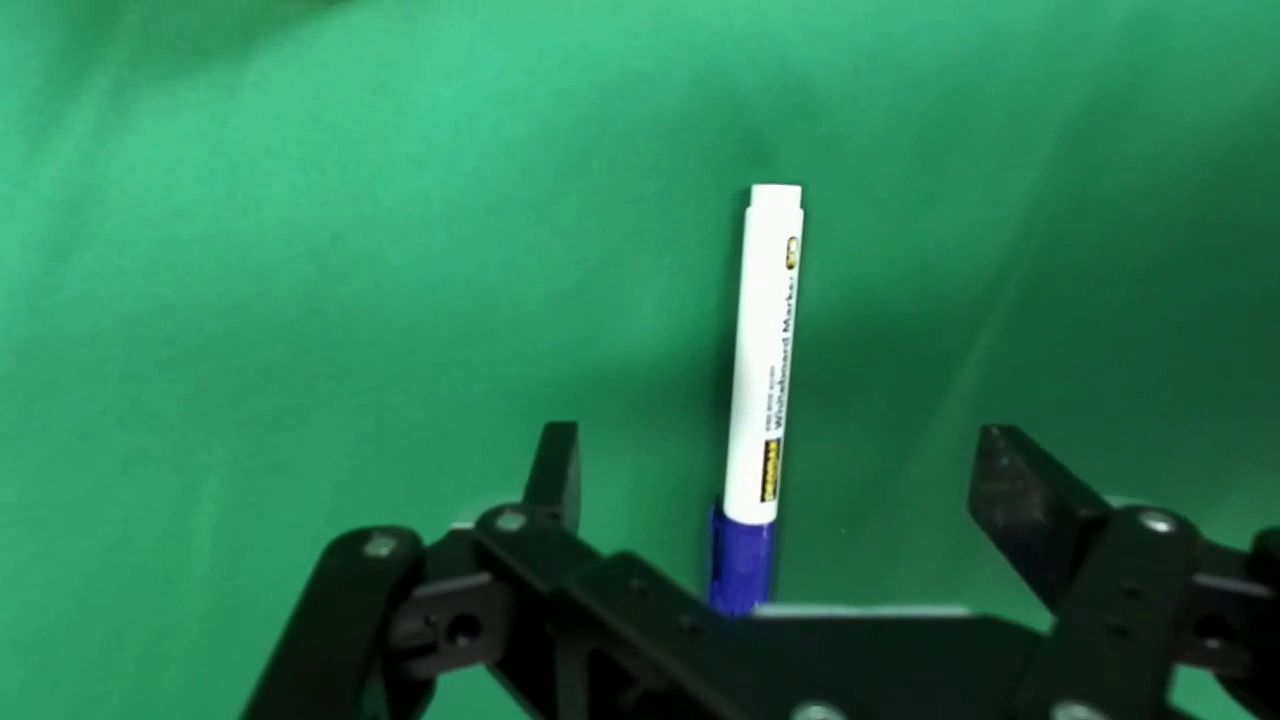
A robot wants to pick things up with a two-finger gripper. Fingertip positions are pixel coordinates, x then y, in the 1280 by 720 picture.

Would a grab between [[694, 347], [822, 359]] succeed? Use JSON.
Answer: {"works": true}

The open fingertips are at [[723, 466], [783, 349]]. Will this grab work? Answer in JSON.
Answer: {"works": false, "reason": "too_narrow"}

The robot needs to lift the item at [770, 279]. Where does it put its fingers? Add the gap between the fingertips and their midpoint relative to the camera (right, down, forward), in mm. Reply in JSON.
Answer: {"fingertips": [[688, 400], [819, 403]], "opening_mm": 38, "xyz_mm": [32, 11, 208]}

